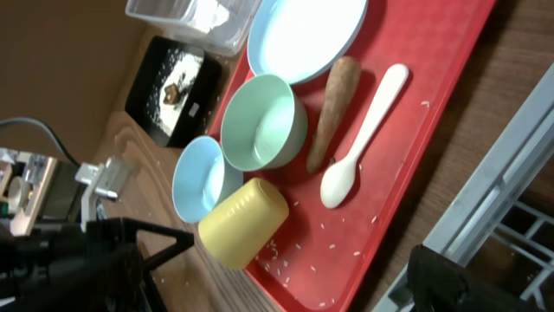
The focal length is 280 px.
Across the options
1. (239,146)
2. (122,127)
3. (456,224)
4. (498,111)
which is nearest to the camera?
(456,224)

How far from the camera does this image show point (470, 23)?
0.241m

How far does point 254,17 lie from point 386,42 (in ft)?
0.784

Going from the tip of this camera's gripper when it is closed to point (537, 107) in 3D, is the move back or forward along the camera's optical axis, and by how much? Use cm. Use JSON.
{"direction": "forward", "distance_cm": 3.3}

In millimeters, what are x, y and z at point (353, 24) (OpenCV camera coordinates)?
(88, -145, 310)

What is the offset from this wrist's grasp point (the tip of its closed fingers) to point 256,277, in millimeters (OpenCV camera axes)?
(-20, 105, 225)

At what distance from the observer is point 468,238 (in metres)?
0.166

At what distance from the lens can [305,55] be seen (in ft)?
1.174

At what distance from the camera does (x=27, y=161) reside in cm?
159.6

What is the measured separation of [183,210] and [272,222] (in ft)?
0.538

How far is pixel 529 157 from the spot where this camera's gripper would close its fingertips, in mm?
159

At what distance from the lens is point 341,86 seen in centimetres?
28.4

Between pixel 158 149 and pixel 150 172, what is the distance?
50mm

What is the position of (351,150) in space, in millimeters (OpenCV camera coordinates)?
(78, -5, 286)

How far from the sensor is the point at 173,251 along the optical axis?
12.13 inches

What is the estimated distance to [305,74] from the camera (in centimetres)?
34.6

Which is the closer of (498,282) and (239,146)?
(498,282)

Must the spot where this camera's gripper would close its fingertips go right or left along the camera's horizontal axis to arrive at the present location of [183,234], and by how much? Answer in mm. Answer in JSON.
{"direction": "left", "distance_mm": 101}

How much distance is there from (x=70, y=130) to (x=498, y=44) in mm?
936

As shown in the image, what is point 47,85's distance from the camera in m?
0.707

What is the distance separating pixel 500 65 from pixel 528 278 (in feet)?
0.523

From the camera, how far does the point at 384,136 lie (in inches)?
10.66

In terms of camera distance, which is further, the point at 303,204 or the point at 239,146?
the point at 239,146

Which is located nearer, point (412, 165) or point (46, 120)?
point (412, 165)

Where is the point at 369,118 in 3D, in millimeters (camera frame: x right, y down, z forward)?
(95, -37, 281)

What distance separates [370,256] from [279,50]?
0.942 feet

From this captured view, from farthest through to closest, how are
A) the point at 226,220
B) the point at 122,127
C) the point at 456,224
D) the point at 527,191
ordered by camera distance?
the point at 122,127, the point at 226,220, the point at 527,191, the point at 456,224
